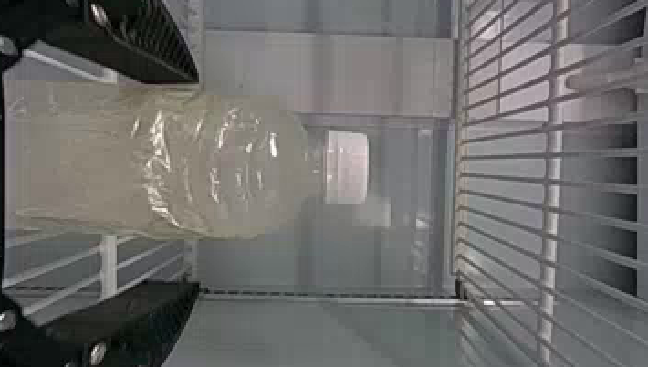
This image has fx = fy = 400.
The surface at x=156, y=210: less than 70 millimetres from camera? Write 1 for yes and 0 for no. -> 0
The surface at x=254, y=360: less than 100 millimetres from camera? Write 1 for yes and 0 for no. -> 0
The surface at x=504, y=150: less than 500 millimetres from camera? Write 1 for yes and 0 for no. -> 1
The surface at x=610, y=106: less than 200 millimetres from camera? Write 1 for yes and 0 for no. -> 0
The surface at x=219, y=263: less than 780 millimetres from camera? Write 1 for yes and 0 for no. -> 1
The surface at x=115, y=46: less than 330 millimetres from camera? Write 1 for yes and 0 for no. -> 1
